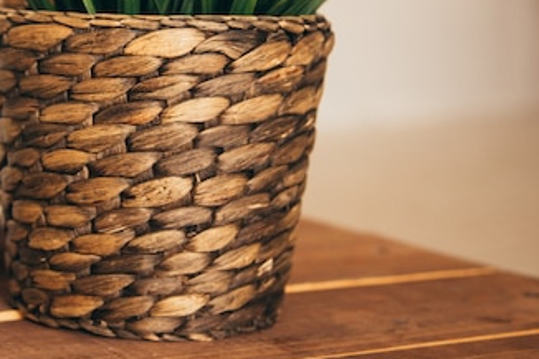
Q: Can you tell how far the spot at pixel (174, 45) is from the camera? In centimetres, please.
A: Roughly 69.8 centimetres from the viewpoint.
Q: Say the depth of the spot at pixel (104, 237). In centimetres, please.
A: Around 71.4 centimetres.
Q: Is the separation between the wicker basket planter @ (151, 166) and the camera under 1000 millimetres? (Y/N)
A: Y
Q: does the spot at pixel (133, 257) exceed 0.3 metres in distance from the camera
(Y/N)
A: Y
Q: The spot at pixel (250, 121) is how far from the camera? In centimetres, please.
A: Looks like 71.0 centimetres.
